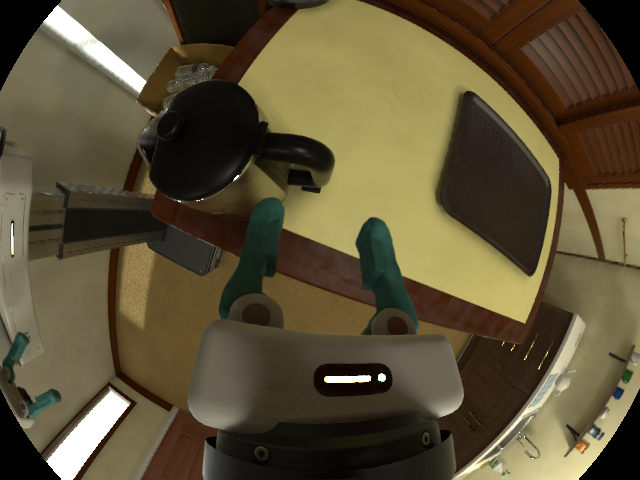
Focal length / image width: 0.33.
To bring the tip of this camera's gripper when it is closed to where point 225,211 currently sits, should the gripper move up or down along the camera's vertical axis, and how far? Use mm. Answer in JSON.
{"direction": "up", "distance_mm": 20}

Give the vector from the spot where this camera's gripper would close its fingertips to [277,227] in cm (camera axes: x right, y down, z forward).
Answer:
(-2.1, 0.3, -2.4)

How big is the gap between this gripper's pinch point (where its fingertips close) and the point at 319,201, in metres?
0.225

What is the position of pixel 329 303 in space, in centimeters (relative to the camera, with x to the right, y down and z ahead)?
(6.0, 40.0, 129.7)

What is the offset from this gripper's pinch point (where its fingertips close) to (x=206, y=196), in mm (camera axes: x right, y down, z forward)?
(-89, -24, 23)

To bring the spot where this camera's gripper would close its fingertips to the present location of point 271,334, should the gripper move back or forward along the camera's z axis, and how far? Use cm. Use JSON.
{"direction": "back", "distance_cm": 7.8}

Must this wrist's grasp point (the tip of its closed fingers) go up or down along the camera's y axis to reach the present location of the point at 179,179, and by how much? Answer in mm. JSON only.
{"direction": "up", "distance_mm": 38}

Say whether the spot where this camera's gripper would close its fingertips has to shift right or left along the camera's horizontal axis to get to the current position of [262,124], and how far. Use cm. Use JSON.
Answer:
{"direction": "left", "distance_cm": 4.5}

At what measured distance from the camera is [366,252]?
0.110 meters

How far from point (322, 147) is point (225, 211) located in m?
0.118

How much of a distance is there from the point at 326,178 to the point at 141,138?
200mm

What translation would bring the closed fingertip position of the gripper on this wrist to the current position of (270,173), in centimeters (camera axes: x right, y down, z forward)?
(-5.0, -5.7, 7.7)

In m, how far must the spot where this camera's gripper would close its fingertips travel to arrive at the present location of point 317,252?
0.228

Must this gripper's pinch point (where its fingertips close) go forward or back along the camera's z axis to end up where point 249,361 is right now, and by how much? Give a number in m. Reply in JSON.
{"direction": "back", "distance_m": 0.084}

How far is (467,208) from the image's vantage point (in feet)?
1.189

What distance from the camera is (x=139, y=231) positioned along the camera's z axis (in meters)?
0.712

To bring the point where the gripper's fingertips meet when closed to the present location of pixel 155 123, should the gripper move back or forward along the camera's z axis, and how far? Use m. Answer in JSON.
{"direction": "forward", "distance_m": 0.019}

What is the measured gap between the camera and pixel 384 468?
1.8 cm

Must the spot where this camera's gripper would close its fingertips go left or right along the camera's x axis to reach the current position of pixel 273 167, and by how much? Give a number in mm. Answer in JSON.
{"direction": "left", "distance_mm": 48}

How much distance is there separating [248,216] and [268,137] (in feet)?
0.451
